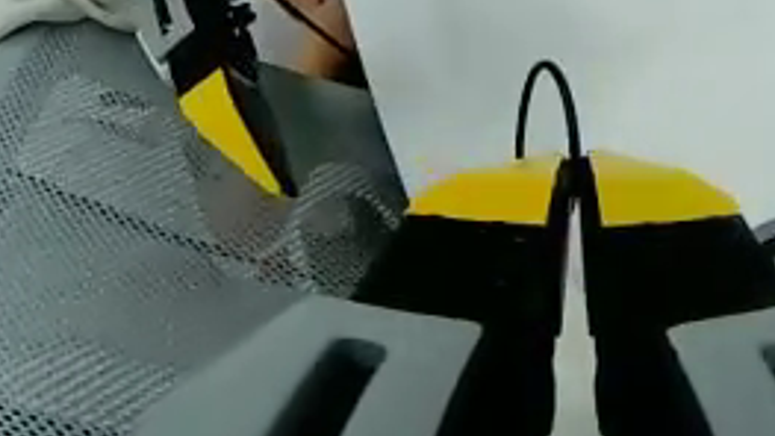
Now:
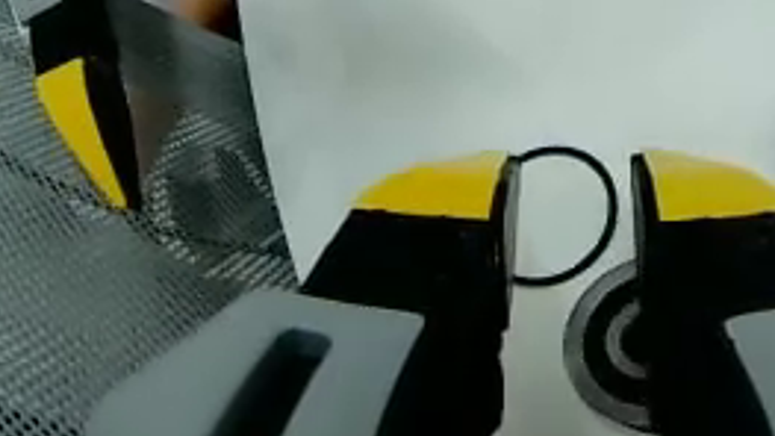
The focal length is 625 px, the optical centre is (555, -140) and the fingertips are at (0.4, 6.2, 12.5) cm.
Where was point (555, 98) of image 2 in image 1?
[671, 84]
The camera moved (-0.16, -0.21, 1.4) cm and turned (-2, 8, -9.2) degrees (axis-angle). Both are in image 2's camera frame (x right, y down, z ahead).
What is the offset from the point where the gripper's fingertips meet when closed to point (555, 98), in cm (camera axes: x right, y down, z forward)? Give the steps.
In image 1: (671, 84)
Lens distortion: too large to triangulate
Depth by eye ≈ 18.6 cm
Right of the camera ≈ 0.0 cm
Down from the camera ≈ 7.5 cm
Offset = (right, down, depth) − fingertips = (0.0, 7.5, 18.6) − (0.4, 6.2, 12.5) = (-0.4, 1.3, 6.1) cm
Between the fingers? no
